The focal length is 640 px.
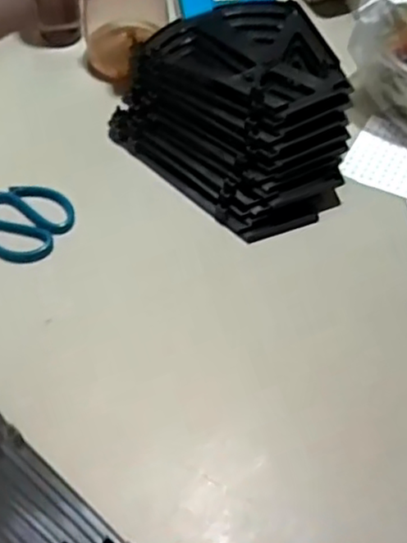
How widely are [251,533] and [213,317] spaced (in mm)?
249

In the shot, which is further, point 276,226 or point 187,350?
point 276,226

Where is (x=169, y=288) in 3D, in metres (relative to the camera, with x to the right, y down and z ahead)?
(-0.040, 0.022, 0.727)

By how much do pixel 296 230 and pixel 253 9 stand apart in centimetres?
33.2

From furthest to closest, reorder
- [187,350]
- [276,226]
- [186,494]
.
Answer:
[276,226] > [187,350] > [186,494]

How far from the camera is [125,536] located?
53.4cm

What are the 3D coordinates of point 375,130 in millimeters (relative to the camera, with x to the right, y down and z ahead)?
(229, -183, 907)

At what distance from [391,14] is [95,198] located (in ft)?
1.364

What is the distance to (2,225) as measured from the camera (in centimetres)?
76.5

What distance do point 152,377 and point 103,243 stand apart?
183 mm

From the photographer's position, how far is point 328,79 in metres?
0.826

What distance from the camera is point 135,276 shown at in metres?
0.729

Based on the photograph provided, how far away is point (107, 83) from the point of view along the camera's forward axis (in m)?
0.965

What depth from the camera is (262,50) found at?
2.806ft

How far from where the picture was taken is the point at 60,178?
0.813m

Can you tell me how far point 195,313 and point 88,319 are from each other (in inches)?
4.75

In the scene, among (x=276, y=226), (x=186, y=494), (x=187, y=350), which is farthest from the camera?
(x=276, y=226)

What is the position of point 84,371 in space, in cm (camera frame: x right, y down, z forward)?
(-12.7, 10.8, 65.9)

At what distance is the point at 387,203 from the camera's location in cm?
82.0

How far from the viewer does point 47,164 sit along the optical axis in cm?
82.2

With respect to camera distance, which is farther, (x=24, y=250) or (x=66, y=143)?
(x=66, y=143)

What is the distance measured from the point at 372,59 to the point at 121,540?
669 mm
